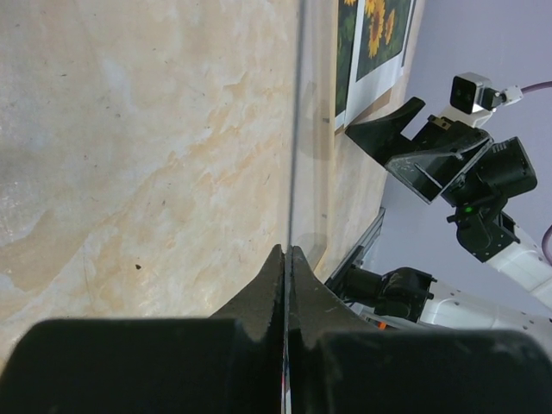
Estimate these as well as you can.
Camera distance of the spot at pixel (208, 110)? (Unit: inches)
8.6 inches
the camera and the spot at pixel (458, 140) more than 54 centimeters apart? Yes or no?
No
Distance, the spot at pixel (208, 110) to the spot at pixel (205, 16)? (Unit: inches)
2.0 inches
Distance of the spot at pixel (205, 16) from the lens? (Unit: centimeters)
19.6 centimeters
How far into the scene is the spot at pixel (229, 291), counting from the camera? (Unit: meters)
0.308 meters
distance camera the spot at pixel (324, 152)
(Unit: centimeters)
39.2 centimeters
